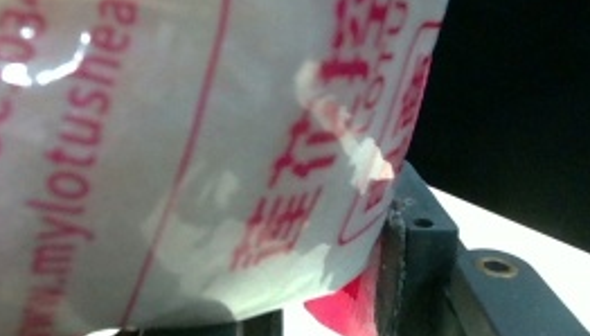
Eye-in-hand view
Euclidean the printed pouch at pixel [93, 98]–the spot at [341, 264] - 1.7 in
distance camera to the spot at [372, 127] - 2.3 in
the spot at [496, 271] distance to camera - 3.0 in
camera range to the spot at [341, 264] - 2.8 in
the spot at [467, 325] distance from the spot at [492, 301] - 0.2 in
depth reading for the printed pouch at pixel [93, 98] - 1.7 in
